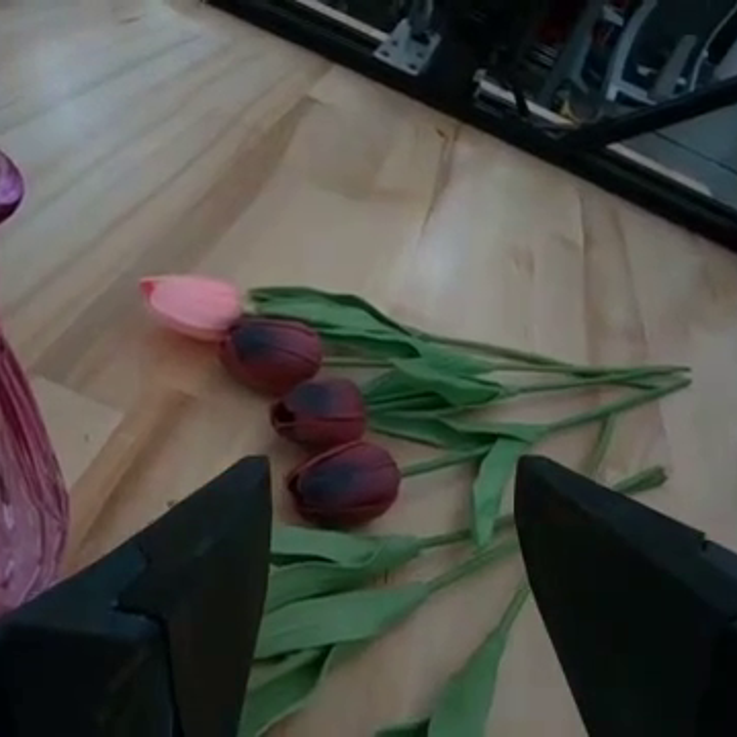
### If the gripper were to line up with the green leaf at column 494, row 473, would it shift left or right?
Right

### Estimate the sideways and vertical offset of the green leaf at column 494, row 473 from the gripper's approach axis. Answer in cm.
6.7 cm to the right, then 10.5 cm down

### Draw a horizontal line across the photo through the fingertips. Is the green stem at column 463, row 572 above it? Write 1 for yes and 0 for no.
0

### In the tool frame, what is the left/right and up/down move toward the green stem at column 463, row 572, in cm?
4.3 cm to the right, then 12.1 cm down

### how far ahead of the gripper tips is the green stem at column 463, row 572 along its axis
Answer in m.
0.141 m

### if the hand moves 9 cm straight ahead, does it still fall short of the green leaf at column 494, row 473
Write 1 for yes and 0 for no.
1

